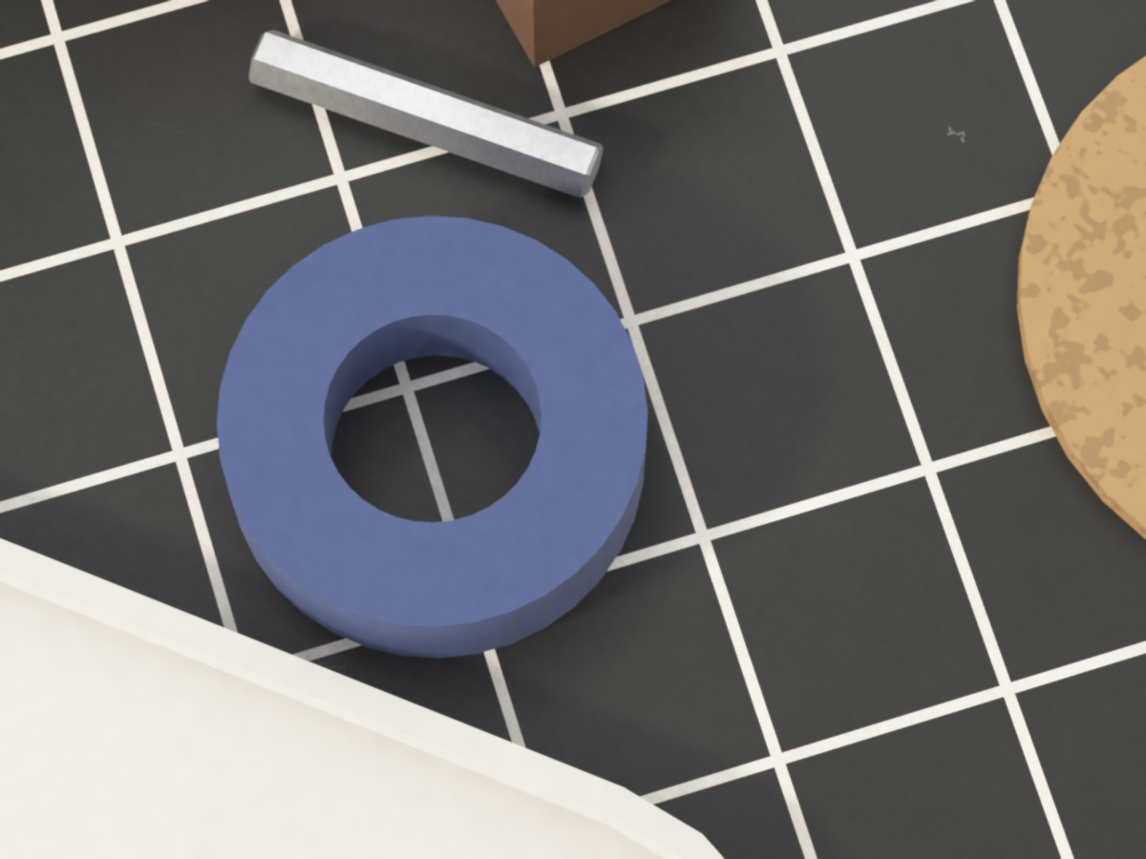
Q: How far does the camera sit from pixel <593, 290>?
(A) 21.0 in
(B) 31.9 in
(C) 13.8 in
A: A
Q: Estimate depth: pixel <489, 771>.
(A) 31.1 in
(B) 20.6 in
A: B
Q: Depth to pixel <392, 286>, please.
(A) 55.5 in
(B) 21.0 in
(C) 34.1 in
(D) 90.3 in
A: B
Q: What's the range from the camera to pixel <255, 554>?
(A) 45.3 in
(B) 21.1 in
A: B
Q: Find the distance between pixel <392, 286> and pixel <1128, 251>.
(A) 4.5 in
(B) 2.0 in
A: A
